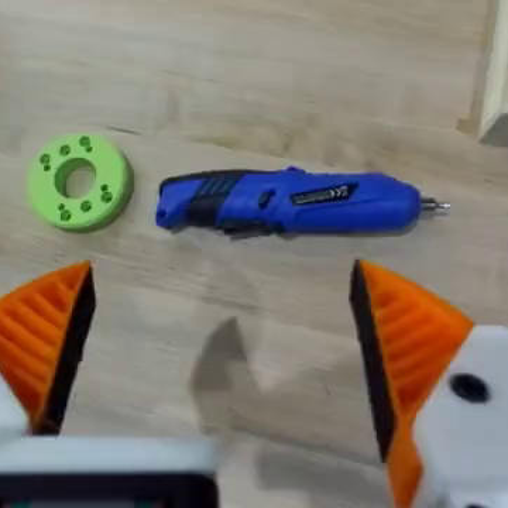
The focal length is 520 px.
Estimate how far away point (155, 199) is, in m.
0.45
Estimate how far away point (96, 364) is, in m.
0.42
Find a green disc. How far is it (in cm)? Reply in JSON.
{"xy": [83, 212], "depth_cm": 43.6}
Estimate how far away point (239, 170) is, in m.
0.42
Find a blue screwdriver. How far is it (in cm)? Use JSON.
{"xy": [244, 202], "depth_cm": 40.0}
